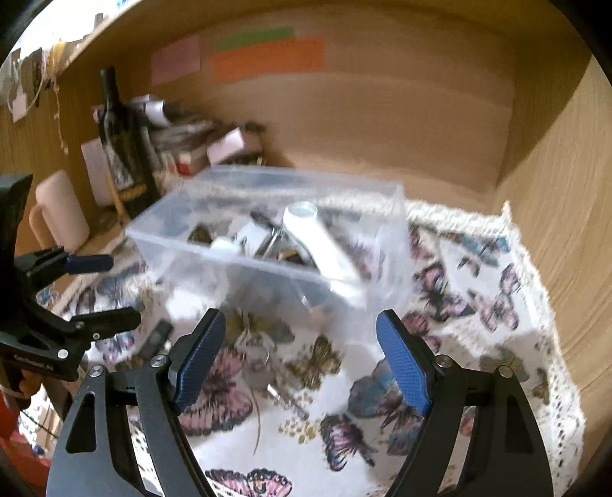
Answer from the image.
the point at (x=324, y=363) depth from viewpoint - 7 inches.
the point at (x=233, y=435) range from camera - 5 inches.
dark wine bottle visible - Yes.
